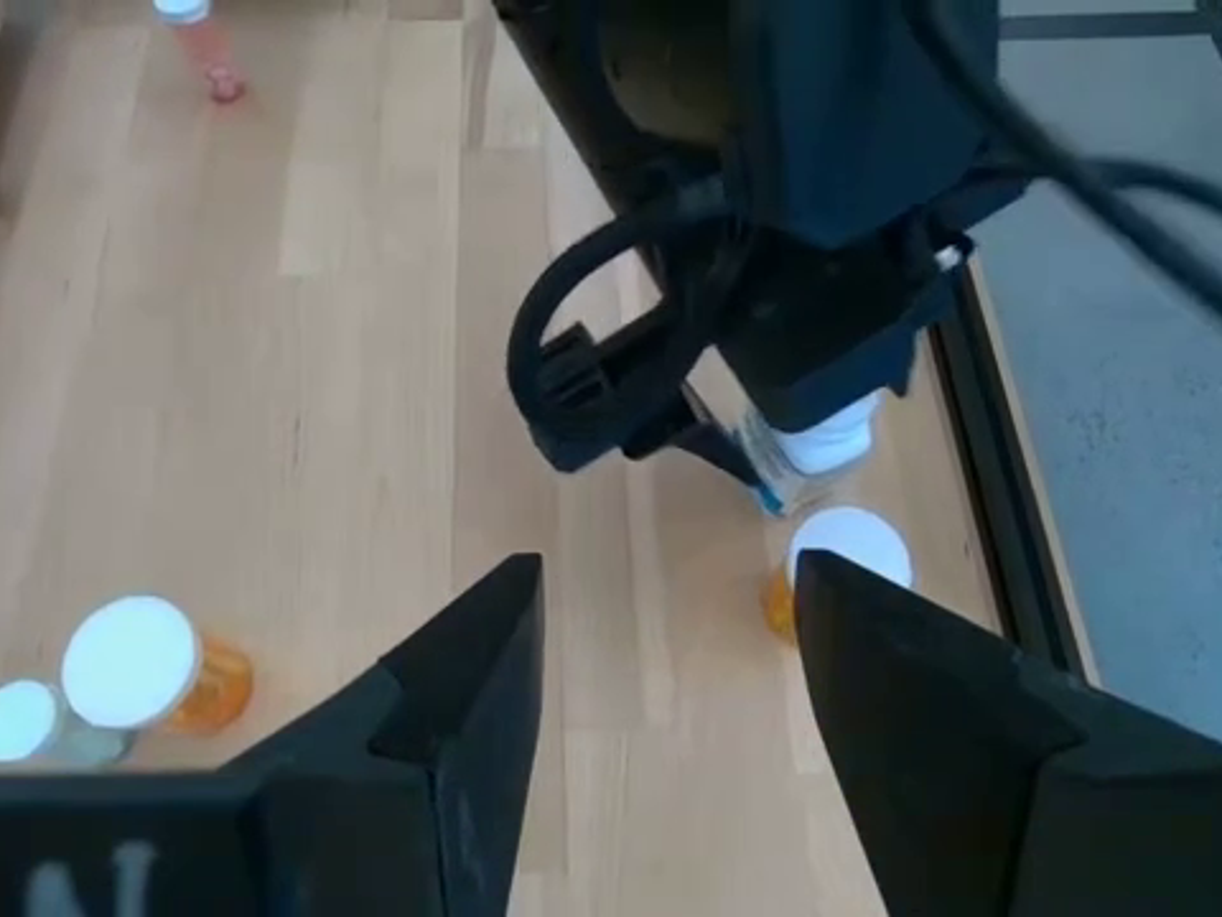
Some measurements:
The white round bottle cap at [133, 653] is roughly 1.9 in across.
